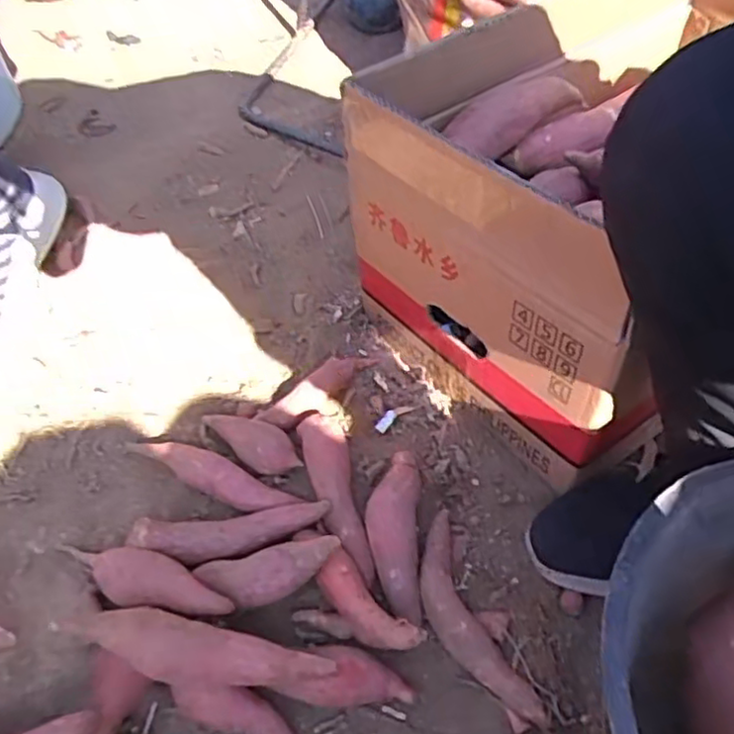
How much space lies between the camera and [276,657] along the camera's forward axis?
0.443 metres

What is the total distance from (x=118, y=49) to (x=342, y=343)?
60.2 centimetres

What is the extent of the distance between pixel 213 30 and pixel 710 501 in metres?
0.923

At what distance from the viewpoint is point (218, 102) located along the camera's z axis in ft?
2.949

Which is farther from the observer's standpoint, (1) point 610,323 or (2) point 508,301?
(2) point 508,301

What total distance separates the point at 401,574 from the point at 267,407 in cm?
21.4

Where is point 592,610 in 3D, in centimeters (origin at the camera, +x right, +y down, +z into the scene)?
(17.4, 18.9, 52.3)

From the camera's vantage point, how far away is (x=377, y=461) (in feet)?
1.942

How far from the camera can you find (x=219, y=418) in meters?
0.610

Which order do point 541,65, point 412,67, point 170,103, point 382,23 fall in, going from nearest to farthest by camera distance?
point 412,67 → point 541,65 → point 170,103 → point 382,23

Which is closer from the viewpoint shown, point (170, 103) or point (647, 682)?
point (647, 682)

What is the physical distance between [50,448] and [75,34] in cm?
68.3

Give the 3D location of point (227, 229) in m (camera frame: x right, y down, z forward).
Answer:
(-0.159, -0.157, 0.769)

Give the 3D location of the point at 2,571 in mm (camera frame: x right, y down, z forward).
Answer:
(-277, 155, 514)

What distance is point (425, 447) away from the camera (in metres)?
0.597

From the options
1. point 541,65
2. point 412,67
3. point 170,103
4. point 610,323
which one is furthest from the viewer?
point 170,103

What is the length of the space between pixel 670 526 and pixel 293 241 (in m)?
0.526

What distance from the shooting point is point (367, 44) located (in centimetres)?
111.6

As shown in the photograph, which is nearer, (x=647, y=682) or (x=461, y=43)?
(x=647, y=682)

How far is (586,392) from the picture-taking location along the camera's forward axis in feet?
1.567

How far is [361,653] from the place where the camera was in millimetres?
474

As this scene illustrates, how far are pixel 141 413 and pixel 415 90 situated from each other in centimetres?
37.9

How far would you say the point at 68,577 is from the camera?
0.511 m
